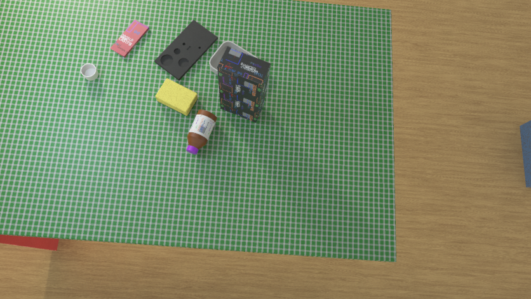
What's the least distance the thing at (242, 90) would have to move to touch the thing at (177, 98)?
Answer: 0.070m
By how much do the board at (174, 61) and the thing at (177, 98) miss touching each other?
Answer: 0.022m
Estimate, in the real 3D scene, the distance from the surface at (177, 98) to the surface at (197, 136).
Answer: 0.129m
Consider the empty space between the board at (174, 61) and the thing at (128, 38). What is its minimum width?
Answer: 0.079m
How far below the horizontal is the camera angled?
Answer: 73 degrees
